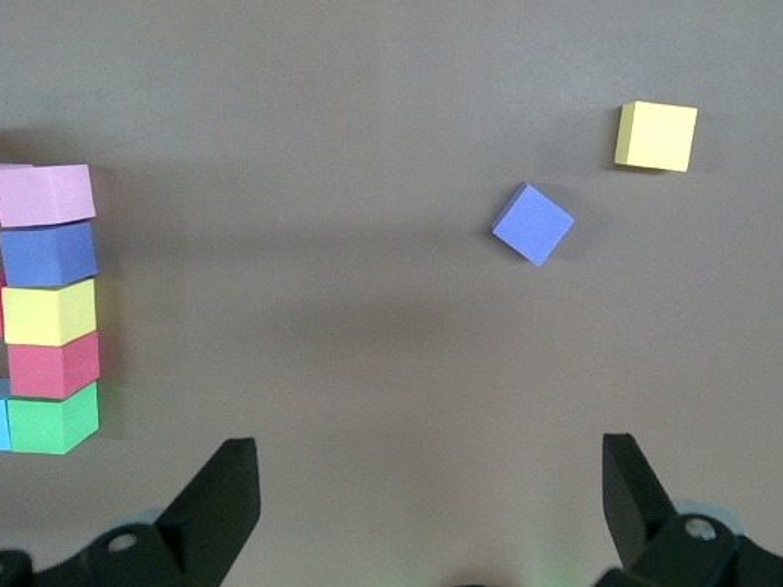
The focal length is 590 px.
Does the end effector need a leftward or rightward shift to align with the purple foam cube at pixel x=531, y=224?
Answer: Right
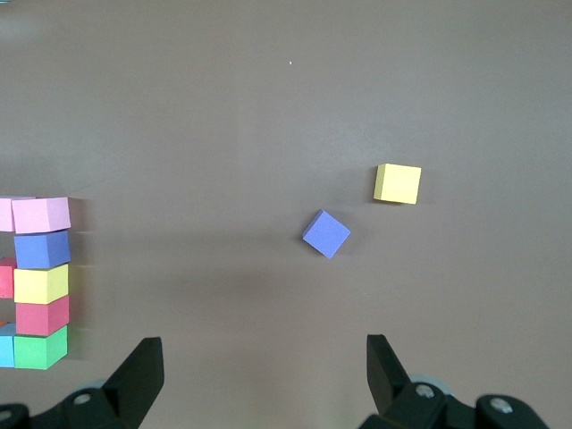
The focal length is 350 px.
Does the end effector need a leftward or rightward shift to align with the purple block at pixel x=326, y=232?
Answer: Right
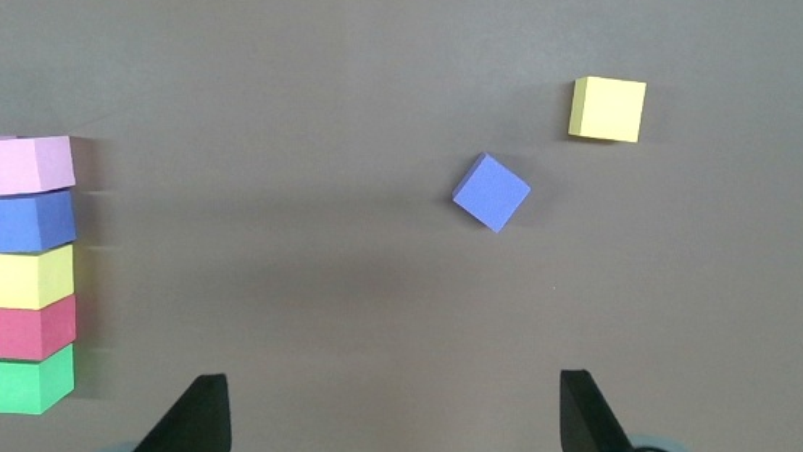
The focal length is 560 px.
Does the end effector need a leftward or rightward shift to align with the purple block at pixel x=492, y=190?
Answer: Right
